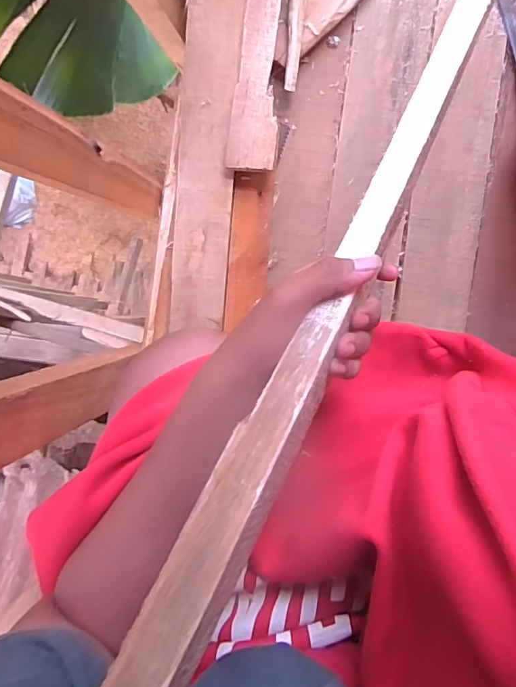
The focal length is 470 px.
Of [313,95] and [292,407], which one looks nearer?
[292,407]

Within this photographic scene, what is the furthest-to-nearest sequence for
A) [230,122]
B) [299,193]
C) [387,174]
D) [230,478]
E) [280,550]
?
[299,193] → [230,122] → [280,550] → [387,174] → [230,478]

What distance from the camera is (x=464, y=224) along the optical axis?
50.5 cm

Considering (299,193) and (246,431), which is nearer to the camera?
(246,431)

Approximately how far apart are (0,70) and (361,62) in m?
0.59

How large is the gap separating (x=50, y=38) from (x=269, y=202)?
58.1 cm

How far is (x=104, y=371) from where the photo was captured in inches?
19.57

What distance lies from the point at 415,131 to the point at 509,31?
0.912ft

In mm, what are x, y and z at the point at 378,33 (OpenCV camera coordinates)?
(139, -359, 489)

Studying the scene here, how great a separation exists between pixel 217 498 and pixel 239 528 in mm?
20

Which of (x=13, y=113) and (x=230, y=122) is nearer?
(x=13, y=113)

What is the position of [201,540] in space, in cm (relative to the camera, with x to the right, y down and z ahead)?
(-2.7, 10.3, 28.0)

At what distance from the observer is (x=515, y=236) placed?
507mm

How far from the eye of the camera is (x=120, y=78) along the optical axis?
1053 mm

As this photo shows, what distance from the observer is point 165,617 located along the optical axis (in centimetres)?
27.3

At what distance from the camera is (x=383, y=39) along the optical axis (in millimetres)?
489

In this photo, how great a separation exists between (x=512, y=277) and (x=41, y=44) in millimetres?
830

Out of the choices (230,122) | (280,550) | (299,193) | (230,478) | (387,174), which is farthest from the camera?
(299,193)

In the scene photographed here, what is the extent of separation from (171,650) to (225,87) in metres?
0.47

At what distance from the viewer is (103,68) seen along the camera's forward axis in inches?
38.49

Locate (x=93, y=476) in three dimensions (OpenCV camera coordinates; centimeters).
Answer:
(-11.8, 9.5, 39.6)

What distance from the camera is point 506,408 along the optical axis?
0.28m

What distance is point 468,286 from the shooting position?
519 mm
